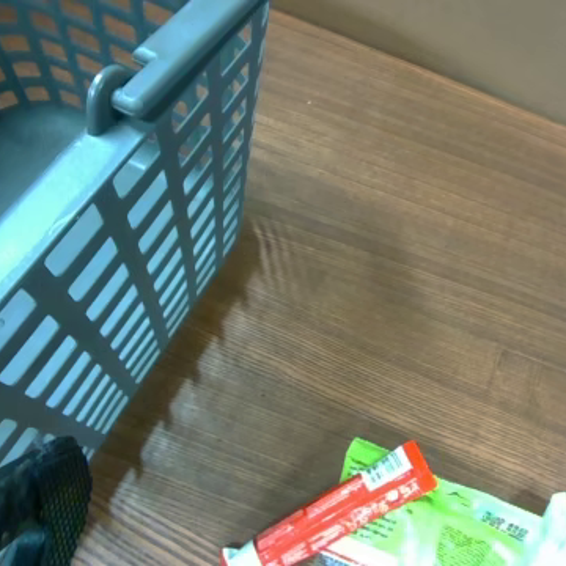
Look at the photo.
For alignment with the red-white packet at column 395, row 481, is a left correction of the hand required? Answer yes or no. no
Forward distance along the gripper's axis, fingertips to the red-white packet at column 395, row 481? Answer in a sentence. The remaining forward travel before the fingers are even with the red-white packet at column 395, row 481 is 175 mm.
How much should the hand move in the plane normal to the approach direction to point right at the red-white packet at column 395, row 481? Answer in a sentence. To line the gripper up with the red-white packet at column 395, row 481 in its own frame, it should move 33 mm to the right and 194 mm down.
